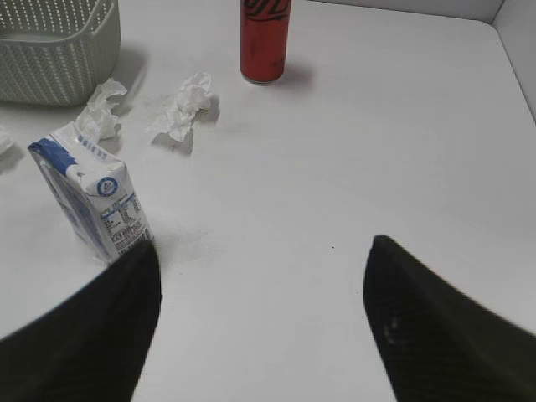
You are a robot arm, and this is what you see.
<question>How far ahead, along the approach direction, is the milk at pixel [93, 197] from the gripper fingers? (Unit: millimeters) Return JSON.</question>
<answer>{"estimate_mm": 125}</answer>
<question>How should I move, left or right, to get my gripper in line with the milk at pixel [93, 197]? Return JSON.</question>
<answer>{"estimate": "left"}</answer>
